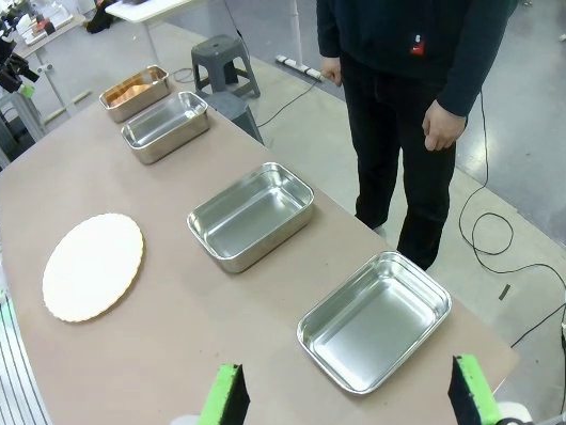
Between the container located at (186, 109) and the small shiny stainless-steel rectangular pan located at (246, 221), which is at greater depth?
The container.
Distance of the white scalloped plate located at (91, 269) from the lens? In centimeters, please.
59.4 cm.
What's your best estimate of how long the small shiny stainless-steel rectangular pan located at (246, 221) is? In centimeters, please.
19.3 cm.
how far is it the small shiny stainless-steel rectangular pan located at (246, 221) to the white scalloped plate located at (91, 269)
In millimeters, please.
295 mm.
